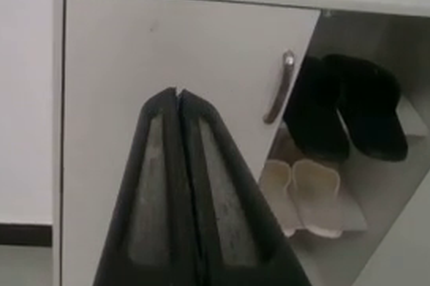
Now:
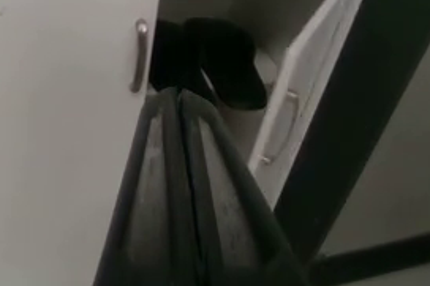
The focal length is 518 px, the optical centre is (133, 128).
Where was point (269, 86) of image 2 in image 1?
[411, 138]
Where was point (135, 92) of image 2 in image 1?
[268, 123]
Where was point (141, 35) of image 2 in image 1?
[286, 67]
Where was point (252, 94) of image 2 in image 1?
[390, 143]
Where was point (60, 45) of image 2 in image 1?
[203, 66]
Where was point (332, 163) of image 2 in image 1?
out of view
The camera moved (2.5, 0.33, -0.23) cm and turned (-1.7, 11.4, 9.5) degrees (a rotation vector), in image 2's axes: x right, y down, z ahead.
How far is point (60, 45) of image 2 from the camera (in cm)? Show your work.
In image 1: (203, 66)
Lens distortion: small
With the camera's turn undone = (203, 66) rotated by (1.7, -11.4, -9.5) degrees = (88, 49)
Parallax in x = 88 − 60 = 28 px
Pixels from centre = 88 − 133 = -45 px
Depth = (focal length × move right − pixels from centre × move ahead) ÷ parallax = (518 × 2.5 − (-45) × (-0.23)) ÷ 28 = (1295 − 10.35) ÷ 28 = 1284.65 ÷ 28 = 45.9 cm
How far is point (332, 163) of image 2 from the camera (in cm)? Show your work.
In image 1: out of view, so can't triangulate
Estimated depth ≈ 81.7 cm
